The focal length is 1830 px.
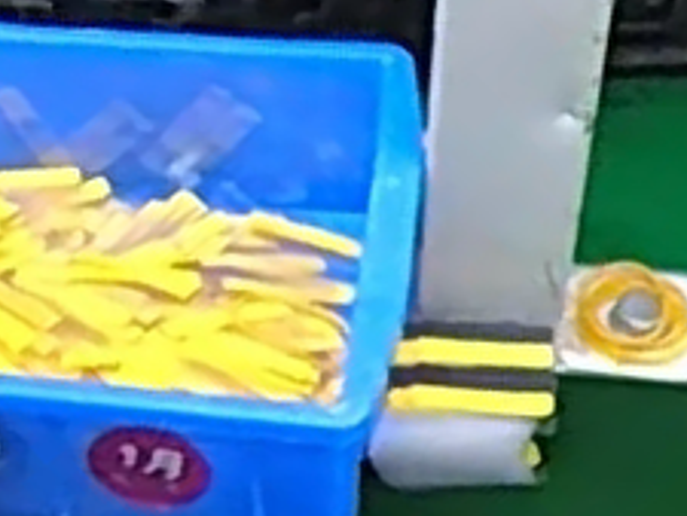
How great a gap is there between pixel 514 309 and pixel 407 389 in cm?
3.7

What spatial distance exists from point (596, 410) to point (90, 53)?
0.561ft

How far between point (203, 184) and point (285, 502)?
0.410ft

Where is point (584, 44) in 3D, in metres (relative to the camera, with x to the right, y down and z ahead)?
(0.057, -0.051, 0.430)

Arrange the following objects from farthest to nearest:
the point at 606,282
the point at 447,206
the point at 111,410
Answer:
the point at 606,282 → the point at 447,206 → the point at 111,410

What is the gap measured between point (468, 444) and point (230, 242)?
0.308ft

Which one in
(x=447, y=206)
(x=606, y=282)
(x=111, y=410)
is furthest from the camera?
(x=606, y=282)

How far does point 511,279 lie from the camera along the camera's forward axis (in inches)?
18.88

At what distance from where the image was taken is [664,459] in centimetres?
48.1

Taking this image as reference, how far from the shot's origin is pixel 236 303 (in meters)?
0.497

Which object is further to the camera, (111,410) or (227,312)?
(227,312)

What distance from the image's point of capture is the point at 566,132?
0.450 meters

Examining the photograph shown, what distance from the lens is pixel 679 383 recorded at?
50.3 centimetres

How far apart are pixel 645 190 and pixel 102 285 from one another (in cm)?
19.4

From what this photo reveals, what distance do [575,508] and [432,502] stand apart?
0.037m

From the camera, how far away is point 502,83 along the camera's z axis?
1.437 ft

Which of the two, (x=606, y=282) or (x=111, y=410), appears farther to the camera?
(x=606, y=282)

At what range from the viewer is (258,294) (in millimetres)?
500

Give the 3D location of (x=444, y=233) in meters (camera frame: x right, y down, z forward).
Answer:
(0.026, -0.006, 0.471)

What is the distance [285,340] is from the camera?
495mm

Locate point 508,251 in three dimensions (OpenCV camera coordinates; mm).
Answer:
(43, -2, 473)

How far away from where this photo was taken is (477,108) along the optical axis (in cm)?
44.4
